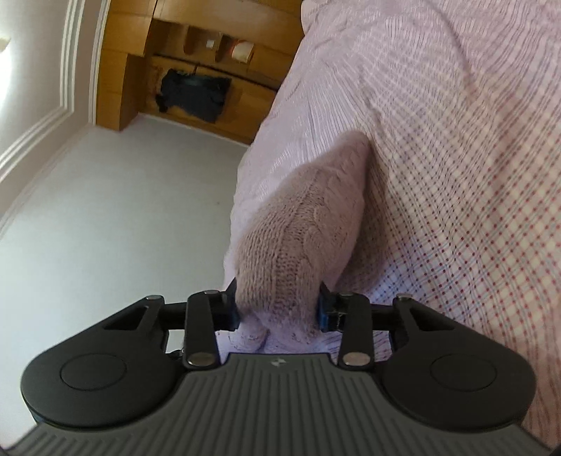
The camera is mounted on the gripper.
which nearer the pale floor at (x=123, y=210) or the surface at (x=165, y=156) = The pale floor at (x=123, y=210)
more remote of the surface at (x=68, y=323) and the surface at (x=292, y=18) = The surface at (x=292, y=18)
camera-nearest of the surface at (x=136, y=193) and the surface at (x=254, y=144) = The surface at (x=254, y=144)
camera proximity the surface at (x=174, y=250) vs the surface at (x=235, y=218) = The surface at (x=235, y=218)
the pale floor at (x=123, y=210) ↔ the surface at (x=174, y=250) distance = 71 centimetres
